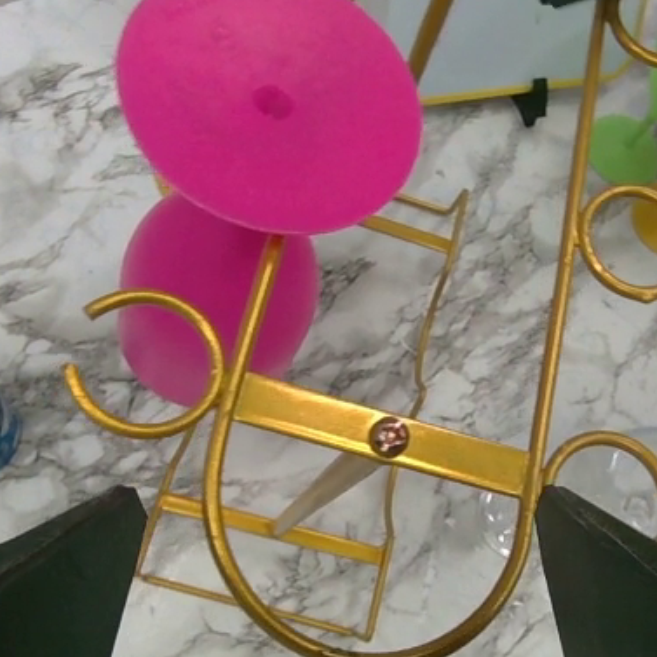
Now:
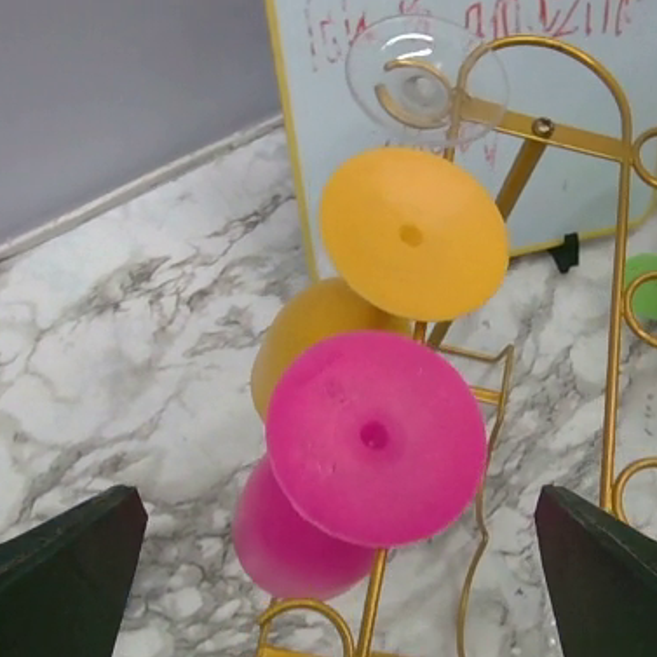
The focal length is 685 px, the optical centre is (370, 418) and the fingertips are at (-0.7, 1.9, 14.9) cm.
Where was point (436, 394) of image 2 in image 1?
[360, 52]
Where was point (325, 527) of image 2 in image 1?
[198, 200]
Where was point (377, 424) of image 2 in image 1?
[278, 89]
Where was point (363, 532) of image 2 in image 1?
[251, 210]
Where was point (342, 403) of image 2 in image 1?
[229, 50]
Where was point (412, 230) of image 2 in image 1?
out of view
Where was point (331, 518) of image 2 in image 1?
[210, 192]
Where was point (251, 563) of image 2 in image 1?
[147, 370]
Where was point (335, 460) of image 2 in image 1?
[217, 121]
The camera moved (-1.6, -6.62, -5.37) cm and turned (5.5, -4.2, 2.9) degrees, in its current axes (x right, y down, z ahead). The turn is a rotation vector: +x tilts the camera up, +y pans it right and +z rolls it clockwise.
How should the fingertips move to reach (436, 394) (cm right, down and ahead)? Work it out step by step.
Match in image 1: (360, 52)
Lens distortion: small
With the camera's turn undone = (360, 52) rotated by (-5.5, 4.2, -2.9) degrees = (394, 132)
Disparity in y = 132 - 394 = -262 px
Pixels from centre = 132 - 418 = -286 px
Depth = (focal length * move down - pixels from centre * move ahead) / disparity = (685 * (-6.62) - (-286) * (-5.37)) / (-262) = (-4534.7 - 1535.82) / (-262) = -6070.52 / (-262) = 23.2 cm
Right of the camera = (x - centre x) * depth / focal length = (436 - 370) * 23.2 / 685 = 2.2 cm
Down from the camera = (y - centre y) * depth / focal length = (394 - 418) * 23.2 / 685 = -0.8 cm
From the fingertips = (right, down, depth) - fingertips = (2.2, -0.8, 23.2) - (-0.7, 1.9, 14.9) = (2.9, -2.7, 8.3) cm
Between the fingers? no
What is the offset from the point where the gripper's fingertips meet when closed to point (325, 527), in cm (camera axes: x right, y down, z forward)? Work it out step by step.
Match in image 1: (198, 200)
Lens distortion: small
With the camera's turn undone = (198, 200) rotated by (-5.5, 4.2, -2.9) degrees = (245, 281)
Disparity in y = 281 - 527 = -246 px
Pixels from centre = 281 - 418 = -137 px
Depth = (focal length * move down - pixels from centre * move ahead) / disparity = (685 * (-6.62) - (-137) * (-5.37)) / (-246) = (-4534.7 - 735.69) / (-246) = -5270.39 / (-246) = 21.4 cm
Right of the camera = (x - centre x) * depth / focal length = (325 - 370) * 21.4 / 685 = -1.4 cm
Down from the camera = (y - centre y) * depth / focal length = (527 - 418) * 21.4 / 685 = 3.4 cm
From the fingertips = (right, down, depth) - fingertips = (-1.4, 3.4, 21.4) - (-0.7, 1.9, 14.9) = (-0.7, 1.5, 6.5) cm
Between the fingers? no
